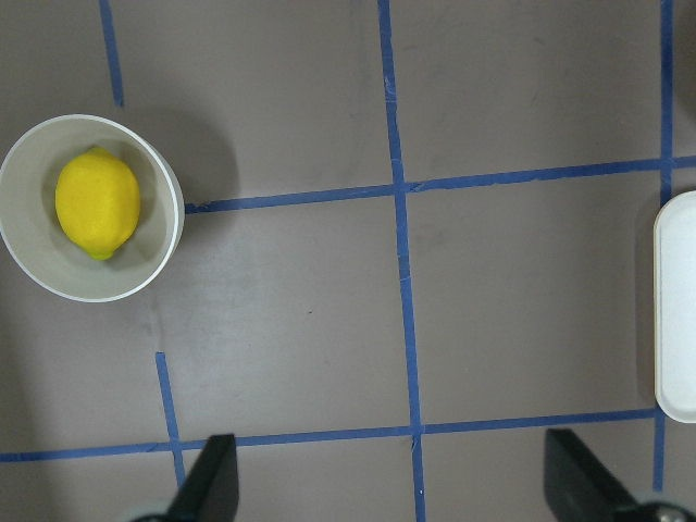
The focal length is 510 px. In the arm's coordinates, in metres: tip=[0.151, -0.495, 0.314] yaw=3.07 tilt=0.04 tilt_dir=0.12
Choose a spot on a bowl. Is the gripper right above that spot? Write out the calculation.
Bowl: pixel (51, 260)
Where the gripper would land: (378, 282)
Gap right in the picture ≈ -0.284 m
Gap up in the picture ≈ 0.031 m
Picture right, in the arm's axes = (cos(yaw), sin(yaw)) = (cos(3.07), sin(3.07)) = (-0.997, 0.072)
Picture up, in the arm's axes = (-sin(yaw), cos(yaw)) = (-0.072, -0.997)
Move = gap right × picture right + gap up × picture up = -0.284 × (-0.997, 0.072) + 0.031 × (-0.072, -0.997) = (0.281, -0.051) m
Target = tip + move = (0.151, -0.495) + (0.281, -0.051) = (0.432, -0.546) m
Length of the move = √(0.281² + (-0.051)²) = 0.286 m
Lined up (within 0.02 m)? 0.286 ≥ 0.02, so no
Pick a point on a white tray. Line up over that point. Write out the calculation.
White tray: pixel (675, 223)
Where the gripper would land: (378, 282)
Gap right in the picture ≈ 0.267 m
Gap up in the picture ≈ 0.051 m
Picture right, in the arm's axes = (cos(yaw), sin(yaw)) = (cos(3.07), sin(3.07)) = (-0.997, 0.072)
Picture up, in the arm's axes = (-sin(yaw), cos(yaw)) = (-0.072, -0.997)
Move = gap right × picture right + gap up × picture up = 0.267 × (-0.997, 0.072) + 0.051 × (-0.072, -0.997) = (-0.270, -0.032) m
Target = tip + move = (0.151, -0.495) + (-0.270, -0.032) = (-0.119, -0.527) m
Length of the move = √((-0.270)² + (-0.032)²) = 0.272 m
Lined up to begin with (within 0.02 m)? 0.272 ≥ 0.02, so no
